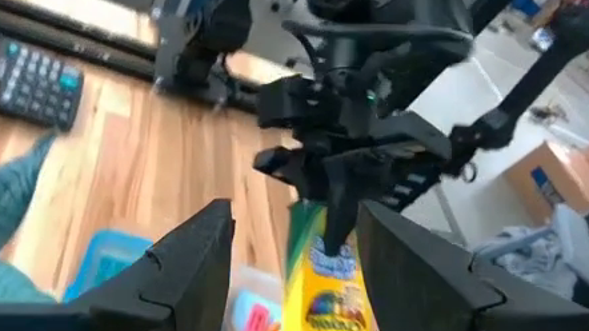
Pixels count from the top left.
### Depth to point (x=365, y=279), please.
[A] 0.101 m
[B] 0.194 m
[A]

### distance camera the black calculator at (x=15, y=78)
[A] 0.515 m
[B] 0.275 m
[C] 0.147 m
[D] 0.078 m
[A]

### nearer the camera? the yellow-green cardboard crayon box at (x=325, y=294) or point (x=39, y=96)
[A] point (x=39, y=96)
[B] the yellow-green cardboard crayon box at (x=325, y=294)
[B]

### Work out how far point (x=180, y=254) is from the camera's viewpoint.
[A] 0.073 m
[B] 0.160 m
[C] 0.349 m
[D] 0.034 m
[A]

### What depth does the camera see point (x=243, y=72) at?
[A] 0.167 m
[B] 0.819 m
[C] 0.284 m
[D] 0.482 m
[B]

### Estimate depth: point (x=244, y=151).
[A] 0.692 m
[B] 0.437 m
[A]

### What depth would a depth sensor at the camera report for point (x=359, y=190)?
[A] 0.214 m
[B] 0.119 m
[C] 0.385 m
[C]

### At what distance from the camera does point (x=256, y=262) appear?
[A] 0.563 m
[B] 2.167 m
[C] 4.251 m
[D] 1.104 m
[A]

